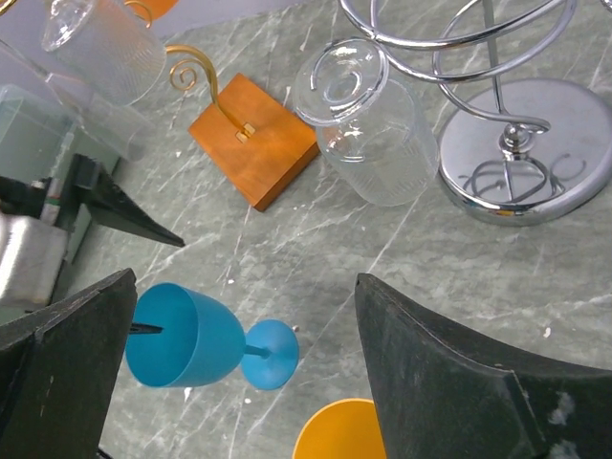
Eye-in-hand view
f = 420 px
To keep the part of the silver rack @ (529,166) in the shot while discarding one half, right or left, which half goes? left
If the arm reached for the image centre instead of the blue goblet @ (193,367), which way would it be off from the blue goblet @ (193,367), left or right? right
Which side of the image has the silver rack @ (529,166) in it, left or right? right
